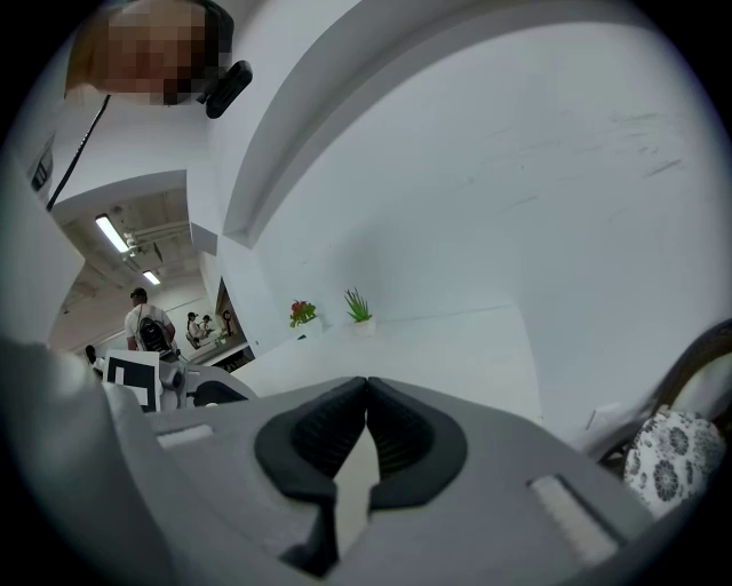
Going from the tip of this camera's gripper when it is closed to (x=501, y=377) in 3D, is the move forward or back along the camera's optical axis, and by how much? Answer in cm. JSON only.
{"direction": "forward", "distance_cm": 6.0}

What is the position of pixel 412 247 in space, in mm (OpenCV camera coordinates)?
(107, -104, 398)

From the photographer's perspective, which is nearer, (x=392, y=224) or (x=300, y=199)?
(x=392, y=224)

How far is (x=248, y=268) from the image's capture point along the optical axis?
1.001 m

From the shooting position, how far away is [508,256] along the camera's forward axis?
0.919 feet

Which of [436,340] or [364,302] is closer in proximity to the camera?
[436,340]

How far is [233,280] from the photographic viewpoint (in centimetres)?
93.3

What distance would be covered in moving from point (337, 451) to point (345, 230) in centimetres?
51.1

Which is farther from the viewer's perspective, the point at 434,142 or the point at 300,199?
the point at 300,199

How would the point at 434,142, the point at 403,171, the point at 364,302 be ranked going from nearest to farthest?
the point at 434,142
the point at 403,171
the point at 364,302

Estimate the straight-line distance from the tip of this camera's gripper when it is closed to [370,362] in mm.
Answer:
243

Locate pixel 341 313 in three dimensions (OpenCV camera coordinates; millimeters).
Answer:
(-97, 81, 635)

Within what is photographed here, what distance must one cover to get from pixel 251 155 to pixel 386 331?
77.8 centimetres

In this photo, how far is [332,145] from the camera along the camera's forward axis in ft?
1.418

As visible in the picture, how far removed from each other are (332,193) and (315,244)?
194 millimetres

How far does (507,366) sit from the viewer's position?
17.6 centimetres

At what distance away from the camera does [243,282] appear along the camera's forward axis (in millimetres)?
966

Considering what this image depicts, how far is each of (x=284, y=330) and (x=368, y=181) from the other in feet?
3.383

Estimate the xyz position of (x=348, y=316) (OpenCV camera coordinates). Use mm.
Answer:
(-69, 91, 619)

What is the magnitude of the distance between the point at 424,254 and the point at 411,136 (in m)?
0.277

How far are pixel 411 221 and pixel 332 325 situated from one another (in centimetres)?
50.0

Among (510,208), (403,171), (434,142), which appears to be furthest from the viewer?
(403,171)

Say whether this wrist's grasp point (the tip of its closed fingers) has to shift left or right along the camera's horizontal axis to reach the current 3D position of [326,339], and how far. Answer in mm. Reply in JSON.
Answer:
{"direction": "left", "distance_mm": 130}

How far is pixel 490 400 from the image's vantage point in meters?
0.148

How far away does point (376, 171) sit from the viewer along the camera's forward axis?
38.5cm

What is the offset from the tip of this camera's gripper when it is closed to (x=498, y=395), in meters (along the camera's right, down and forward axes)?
(0.152, 0.062, 0.041)

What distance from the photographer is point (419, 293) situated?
0.425 metres
